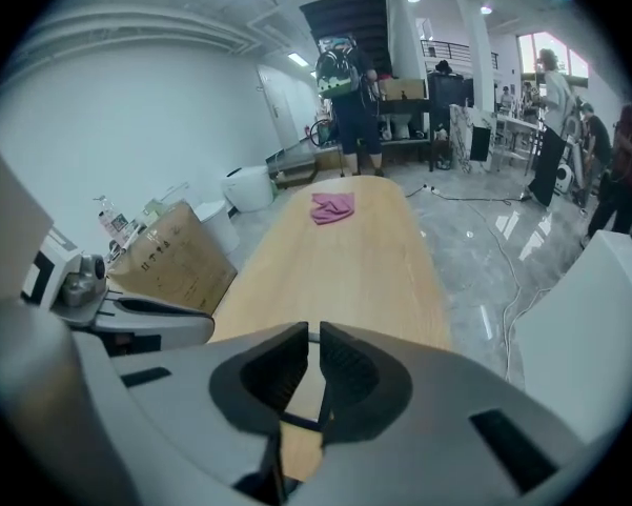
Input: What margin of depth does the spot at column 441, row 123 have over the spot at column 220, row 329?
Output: 1.23m.
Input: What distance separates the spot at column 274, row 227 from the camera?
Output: 0.56m.
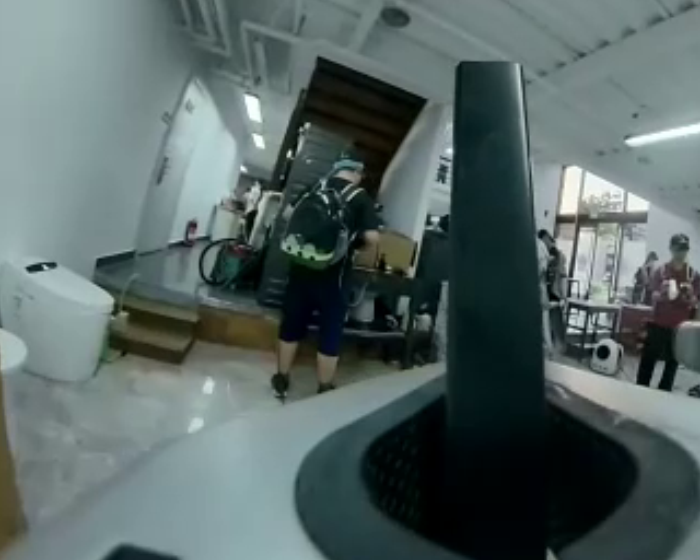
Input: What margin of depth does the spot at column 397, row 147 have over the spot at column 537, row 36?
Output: 2.18m.
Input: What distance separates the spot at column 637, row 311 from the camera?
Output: 3.51m.
